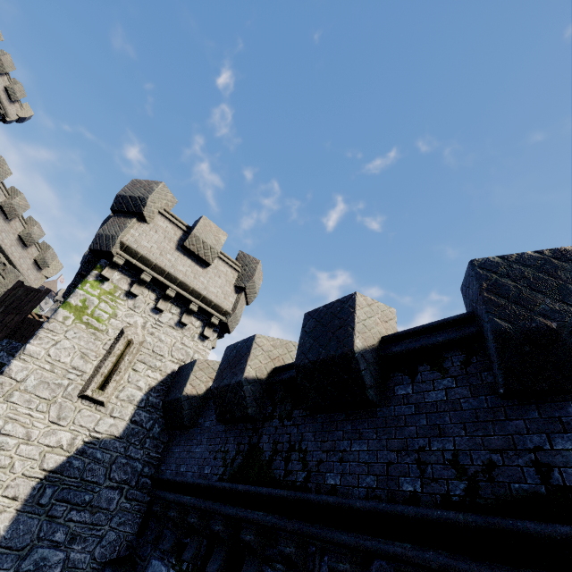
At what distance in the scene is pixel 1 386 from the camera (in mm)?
6930

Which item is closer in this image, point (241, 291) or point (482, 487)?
point (482, 487)

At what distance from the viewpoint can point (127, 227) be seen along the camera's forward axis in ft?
32.9

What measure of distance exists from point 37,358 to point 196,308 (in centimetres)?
474

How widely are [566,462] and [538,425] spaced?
36 cm

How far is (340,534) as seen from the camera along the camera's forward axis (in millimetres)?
3857

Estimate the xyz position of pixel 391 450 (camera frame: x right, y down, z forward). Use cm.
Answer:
(145, 226, 394)

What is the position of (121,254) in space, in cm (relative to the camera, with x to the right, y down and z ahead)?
(-560, -108, 971)

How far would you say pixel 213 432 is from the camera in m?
7.36

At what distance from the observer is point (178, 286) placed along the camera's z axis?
1080 centimetres

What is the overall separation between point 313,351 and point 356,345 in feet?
2.96

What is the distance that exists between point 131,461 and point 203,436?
249cm

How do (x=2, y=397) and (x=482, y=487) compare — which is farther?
(x=2, y=397)

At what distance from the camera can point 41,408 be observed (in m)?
7.27

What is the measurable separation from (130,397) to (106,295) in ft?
10.9

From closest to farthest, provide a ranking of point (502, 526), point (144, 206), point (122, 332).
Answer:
point (502, 526)
point (122, 332)
point (144, 206)

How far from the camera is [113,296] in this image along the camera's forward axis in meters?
9.46

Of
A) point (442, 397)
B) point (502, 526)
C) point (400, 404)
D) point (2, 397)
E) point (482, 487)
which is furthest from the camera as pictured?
point (2, 397)

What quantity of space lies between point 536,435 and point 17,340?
13138 mm

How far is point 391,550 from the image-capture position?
3354 mm

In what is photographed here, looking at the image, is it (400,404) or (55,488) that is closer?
(400,404)

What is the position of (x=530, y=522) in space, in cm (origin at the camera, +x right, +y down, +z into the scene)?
(226, 218, 264)

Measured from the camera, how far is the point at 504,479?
2963 mm
